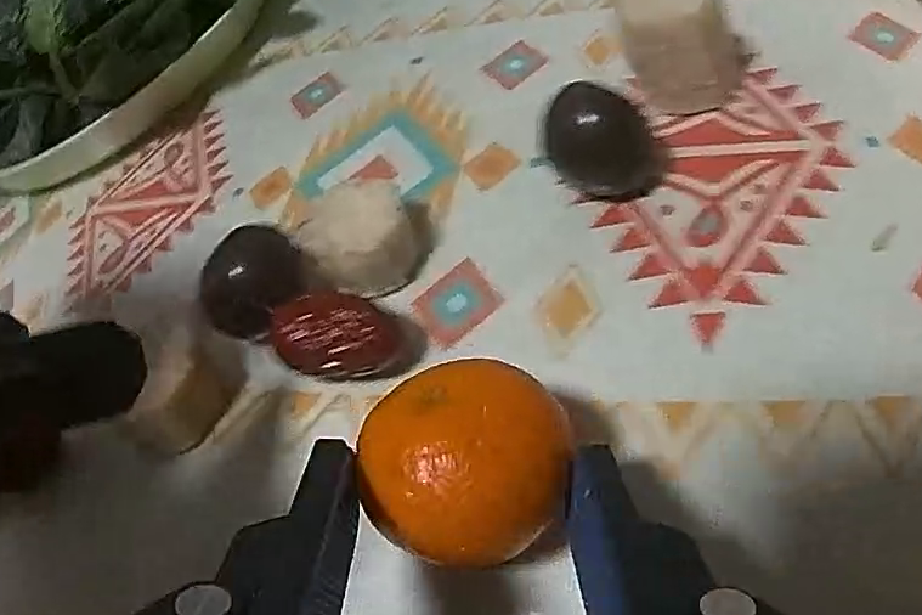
[request] Suppose a sound pulse were emitted from the camera. Which would it hit sooner, the dark round fruit located at 598,140 or the orange located at 463,458?
A: the dark round fruit
B: the orange
[reply] B
[request] Would an on-camera flash light the orange located at 463,458 more strongly than the dark round fruit located at 598,140?
A: yes
B: no
[reply] A
